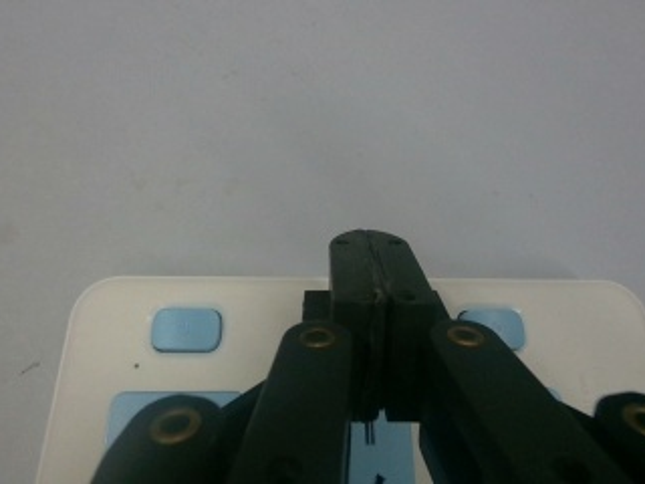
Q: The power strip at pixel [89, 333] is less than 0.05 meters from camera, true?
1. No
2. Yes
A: 1
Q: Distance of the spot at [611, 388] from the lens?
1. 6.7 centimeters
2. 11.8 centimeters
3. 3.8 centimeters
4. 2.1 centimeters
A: 2
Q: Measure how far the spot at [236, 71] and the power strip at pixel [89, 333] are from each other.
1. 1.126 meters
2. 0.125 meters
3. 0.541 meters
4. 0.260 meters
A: 2
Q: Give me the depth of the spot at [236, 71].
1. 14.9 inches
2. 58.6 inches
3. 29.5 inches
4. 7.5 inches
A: 4
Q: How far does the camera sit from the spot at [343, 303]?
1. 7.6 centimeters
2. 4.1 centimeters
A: 1
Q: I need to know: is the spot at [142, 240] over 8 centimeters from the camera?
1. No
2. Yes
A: 2
